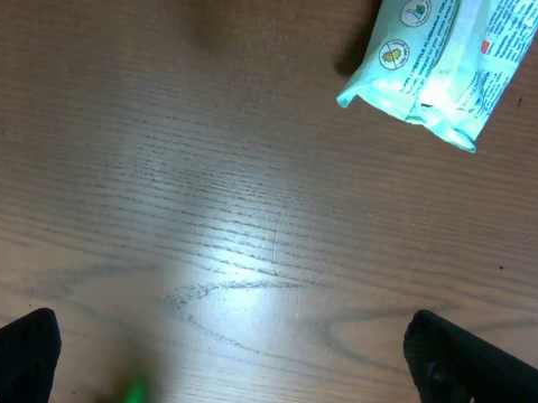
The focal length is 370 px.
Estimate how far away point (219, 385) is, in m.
0.312
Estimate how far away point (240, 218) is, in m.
0.241
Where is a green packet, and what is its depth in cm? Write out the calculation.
Position in the image: (448, 45)
Edge pixels: (377, 21), (508, 82)
Apparent size = sqrt((508 - 377)^2 + (82 - 21)^2) = 145 px
Physical size ≈ 6.9 cm
Depth = focal length * physical size / apparent size = 370 * 6.9 / 145 = 17.6 cm
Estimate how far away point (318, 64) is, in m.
0.199
